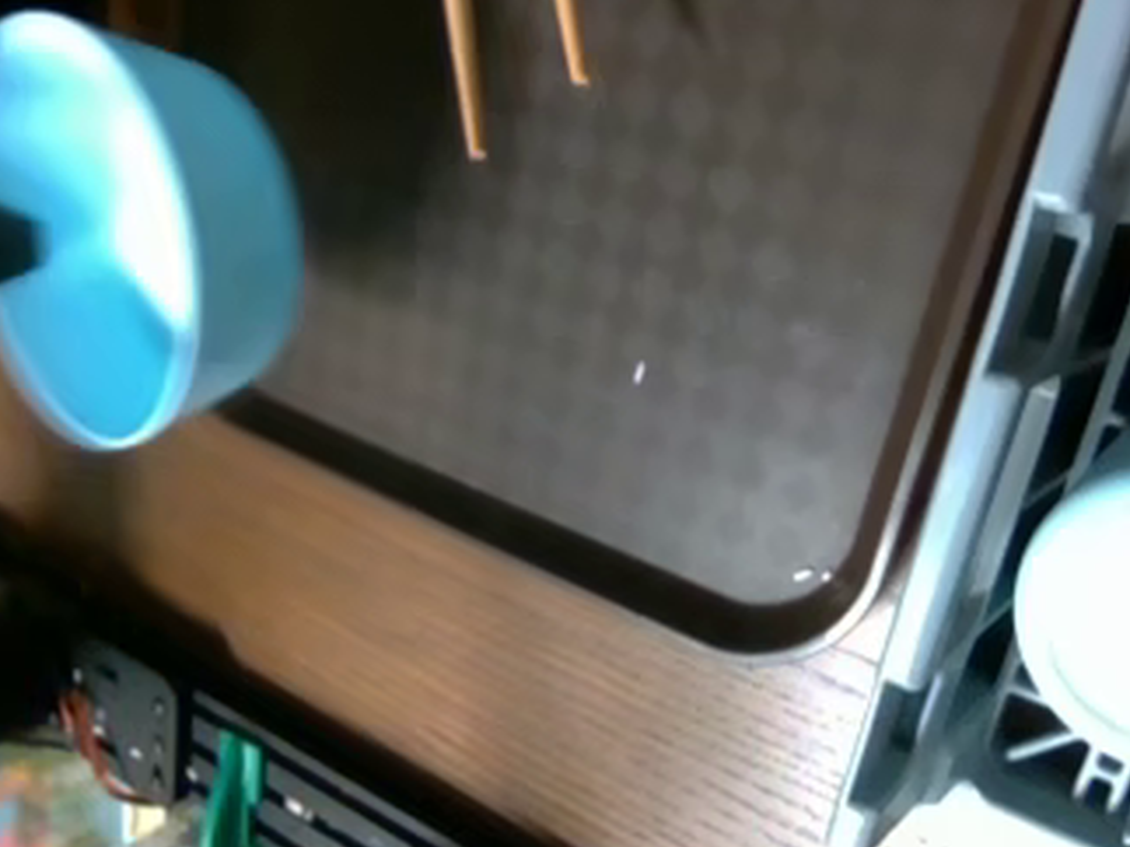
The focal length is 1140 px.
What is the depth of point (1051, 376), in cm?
22.2
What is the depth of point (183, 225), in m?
0.292
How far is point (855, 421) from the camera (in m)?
0.321
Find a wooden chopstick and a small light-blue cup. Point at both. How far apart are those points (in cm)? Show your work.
Wooden chopstick: at (474, 134), depth ≈ 27.8 cm
Small light-blue cup: at (155, 166), depth ≈ 29.0 cm
Gap in the image plane ≈ 8.4 cm
Depth gap = 29.0 - 27.8 = 1.2 cm
Distance = √(gap in the image plane² + depth gap²) = √(8.4² + 1.2²) = 8.5 cm
